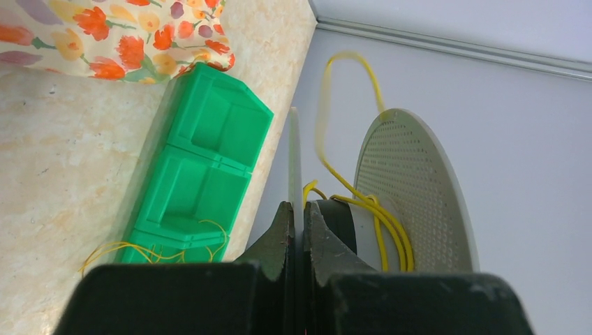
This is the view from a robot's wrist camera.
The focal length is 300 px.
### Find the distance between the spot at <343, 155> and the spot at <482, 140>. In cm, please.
They're about 36.7 cm apart.

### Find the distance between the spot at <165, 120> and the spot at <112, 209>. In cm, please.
They're about 13.9 cm apart.

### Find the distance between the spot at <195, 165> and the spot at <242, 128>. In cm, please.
They're about 10.8 cm apart.

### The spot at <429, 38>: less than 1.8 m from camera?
Yes

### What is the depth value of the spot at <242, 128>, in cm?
It's about 56.1 cm away.

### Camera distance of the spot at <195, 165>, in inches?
It's roughly 20.7 in from the lens.

